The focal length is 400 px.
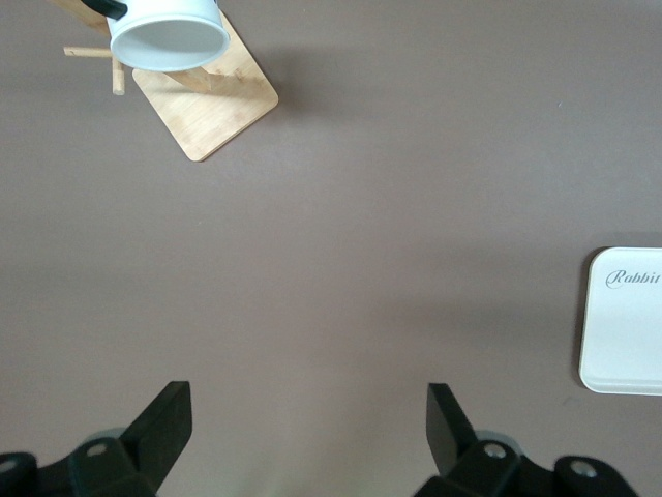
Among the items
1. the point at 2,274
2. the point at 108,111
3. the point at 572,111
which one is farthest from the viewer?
the point at 2,274

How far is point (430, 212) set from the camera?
580 mm

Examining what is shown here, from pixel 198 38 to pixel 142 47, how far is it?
4.5 centimetres

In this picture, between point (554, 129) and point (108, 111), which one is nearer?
point (554, 129)

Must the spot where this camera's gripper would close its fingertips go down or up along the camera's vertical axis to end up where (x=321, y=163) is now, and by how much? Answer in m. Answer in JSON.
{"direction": "up", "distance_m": 0.192}

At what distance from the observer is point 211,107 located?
573 mm

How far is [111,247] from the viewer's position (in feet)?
2.03

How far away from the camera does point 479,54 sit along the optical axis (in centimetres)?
54.7

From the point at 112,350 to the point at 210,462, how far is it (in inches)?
9.57

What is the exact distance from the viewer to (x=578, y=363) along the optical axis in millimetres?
594

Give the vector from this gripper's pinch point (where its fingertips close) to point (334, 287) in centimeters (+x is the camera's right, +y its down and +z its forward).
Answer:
(1.1, -1.1, 43.9)

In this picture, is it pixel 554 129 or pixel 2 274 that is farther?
pixel 2 274

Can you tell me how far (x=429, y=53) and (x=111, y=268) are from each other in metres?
0.57

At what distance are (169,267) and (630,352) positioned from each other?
27.66 inches

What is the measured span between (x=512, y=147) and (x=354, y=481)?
568 mm

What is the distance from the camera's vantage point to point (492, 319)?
595 mm

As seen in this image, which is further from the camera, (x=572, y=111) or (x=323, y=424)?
(x=323, y=424)

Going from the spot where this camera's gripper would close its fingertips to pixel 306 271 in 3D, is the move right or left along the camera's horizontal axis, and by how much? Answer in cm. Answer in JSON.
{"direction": "left", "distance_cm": 3.1}

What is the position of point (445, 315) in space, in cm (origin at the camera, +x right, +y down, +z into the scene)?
(16.6, 9.3, 59.8)

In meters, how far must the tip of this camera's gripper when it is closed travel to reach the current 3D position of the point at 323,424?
0.51

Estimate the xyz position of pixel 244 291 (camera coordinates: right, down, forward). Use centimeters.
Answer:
(-13.7, 5.9, 61.4)

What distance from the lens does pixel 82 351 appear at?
0.64 m

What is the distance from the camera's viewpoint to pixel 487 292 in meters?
0.59

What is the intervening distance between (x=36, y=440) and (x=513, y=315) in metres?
0.80

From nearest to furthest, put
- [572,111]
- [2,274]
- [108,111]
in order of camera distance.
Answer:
[572,111] < [108,111] < [2,274]

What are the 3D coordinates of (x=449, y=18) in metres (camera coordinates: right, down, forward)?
(0.158, -0.321, 0.544)

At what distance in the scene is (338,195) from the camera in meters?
0.58
